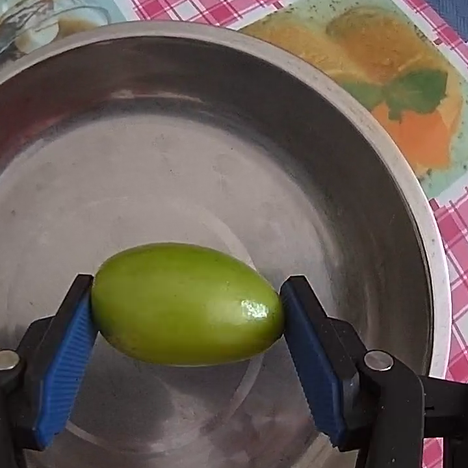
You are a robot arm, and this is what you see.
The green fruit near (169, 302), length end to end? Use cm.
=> 5.2 cm.
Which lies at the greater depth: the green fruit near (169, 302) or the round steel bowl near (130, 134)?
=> The round steel bowl.
